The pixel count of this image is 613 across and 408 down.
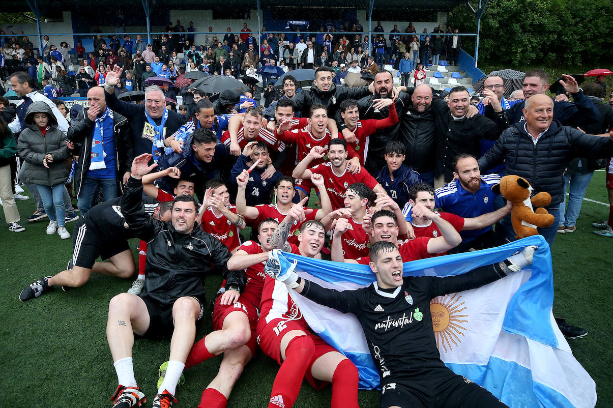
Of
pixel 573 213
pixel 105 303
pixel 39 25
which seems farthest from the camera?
pixel 39 25

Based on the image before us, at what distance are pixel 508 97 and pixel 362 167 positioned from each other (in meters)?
5.65

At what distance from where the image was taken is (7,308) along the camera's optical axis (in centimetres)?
432

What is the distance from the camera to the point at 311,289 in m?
3.26

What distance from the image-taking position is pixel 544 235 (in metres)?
4.29

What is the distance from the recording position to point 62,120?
7.23 metres

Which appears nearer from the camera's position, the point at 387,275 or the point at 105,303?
the point at 387,275

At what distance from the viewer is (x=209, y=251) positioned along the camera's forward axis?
3.84 m

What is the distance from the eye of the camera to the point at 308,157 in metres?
4.97

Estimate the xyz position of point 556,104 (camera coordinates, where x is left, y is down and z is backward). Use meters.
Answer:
(-3.48, -1.40, -5.55)

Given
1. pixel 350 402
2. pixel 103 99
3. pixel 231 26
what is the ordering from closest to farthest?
1. pixel 350 402
2. pixel 103 99
3. pixel 231 26

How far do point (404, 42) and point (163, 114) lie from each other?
17747mm

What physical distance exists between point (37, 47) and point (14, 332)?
23574 millimetres

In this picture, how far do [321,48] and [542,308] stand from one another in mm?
17465

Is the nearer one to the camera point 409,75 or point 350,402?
point 350,402

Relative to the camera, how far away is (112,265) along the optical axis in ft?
15.9

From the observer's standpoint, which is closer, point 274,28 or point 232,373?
point 232,373

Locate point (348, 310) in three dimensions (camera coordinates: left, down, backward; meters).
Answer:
(-0.35, 0.89, -3.34)

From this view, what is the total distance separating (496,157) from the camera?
4.56 metres

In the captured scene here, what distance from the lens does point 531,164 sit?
4277 millimetres

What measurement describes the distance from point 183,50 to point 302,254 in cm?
1803

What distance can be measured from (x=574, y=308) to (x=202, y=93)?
28.5 feet

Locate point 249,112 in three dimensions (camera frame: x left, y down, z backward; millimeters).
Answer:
(802, -1283, -5459)
